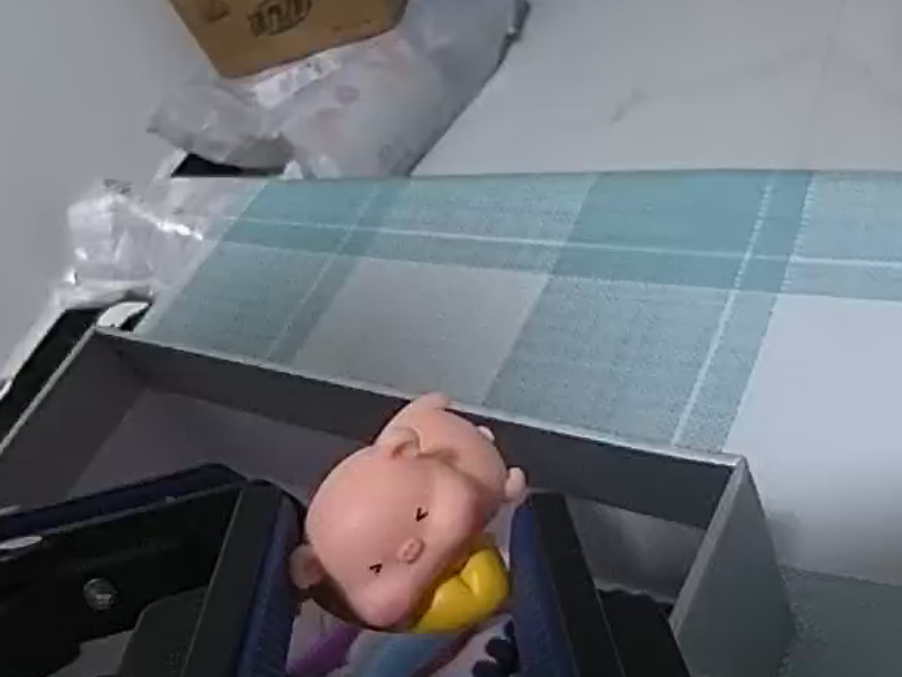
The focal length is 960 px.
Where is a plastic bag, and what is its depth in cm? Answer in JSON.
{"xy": [352, 112], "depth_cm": 106.1}
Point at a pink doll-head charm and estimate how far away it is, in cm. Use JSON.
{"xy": [395, 548], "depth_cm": 11.1}
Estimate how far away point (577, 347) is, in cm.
25.6
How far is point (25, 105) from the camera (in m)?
1.089
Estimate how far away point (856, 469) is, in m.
0.190
